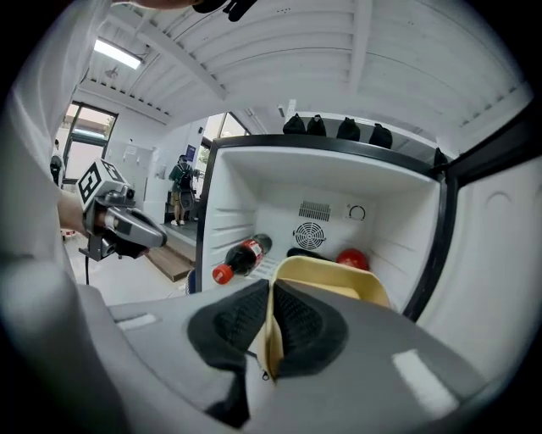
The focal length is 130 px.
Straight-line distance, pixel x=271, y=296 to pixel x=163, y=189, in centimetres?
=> ~345 centimetres
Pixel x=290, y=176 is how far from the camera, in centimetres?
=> ~30 centimetres
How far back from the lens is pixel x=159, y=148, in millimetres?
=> ~2213 millimetres
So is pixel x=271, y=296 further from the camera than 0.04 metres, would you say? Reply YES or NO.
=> YES
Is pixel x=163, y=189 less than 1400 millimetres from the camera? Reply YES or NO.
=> NO
